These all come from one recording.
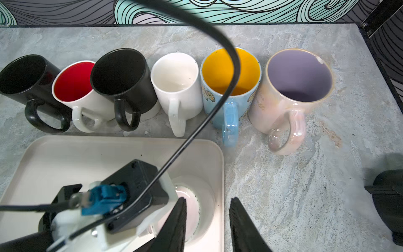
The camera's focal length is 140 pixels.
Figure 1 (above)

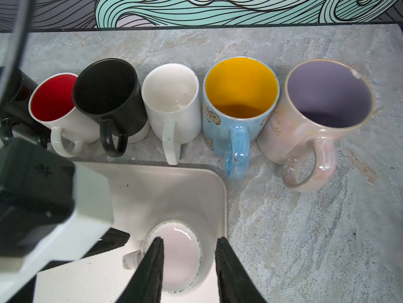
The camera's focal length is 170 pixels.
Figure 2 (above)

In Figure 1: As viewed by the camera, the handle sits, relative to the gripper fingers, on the right.
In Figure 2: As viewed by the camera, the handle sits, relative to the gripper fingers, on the right.
